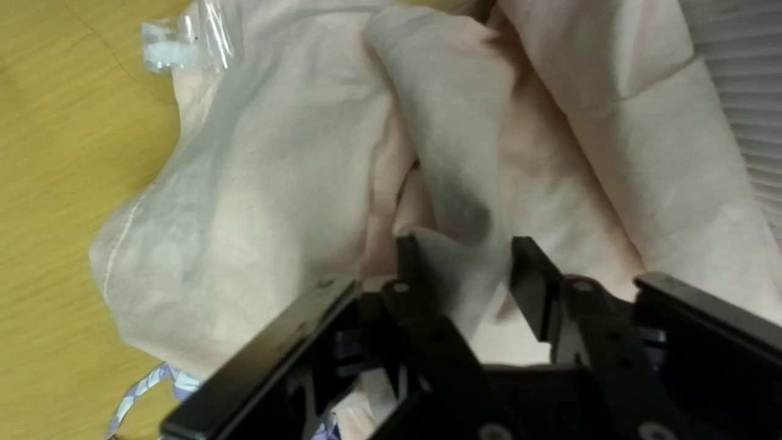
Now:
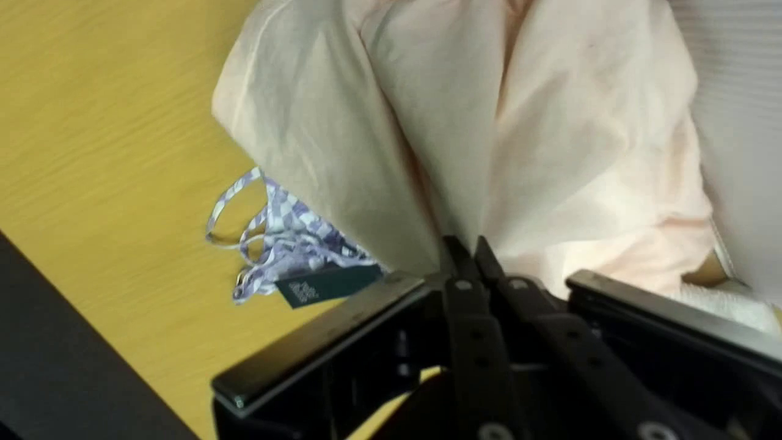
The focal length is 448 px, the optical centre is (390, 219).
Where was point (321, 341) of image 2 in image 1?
on the gripper
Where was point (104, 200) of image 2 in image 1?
out of view
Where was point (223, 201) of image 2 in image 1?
[132, 398]
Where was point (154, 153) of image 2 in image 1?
[46, 329]
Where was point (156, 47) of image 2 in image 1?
[55, 200]
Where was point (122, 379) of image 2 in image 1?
out of view
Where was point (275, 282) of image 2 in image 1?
out of view
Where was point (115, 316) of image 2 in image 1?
out of view
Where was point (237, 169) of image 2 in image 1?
[156, 355]
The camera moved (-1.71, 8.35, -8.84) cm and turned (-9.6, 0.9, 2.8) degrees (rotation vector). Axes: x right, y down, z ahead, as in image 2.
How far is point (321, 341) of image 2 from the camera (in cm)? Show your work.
Same point in image 1: it moves with the camera, so can't triangulate
Estimated depth ≈ 10.0 cm
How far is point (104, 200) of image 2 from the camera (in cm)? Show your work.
Same point in image 1: out of view, so can't triangulate
Estimated depth ≈ 37.6 cm
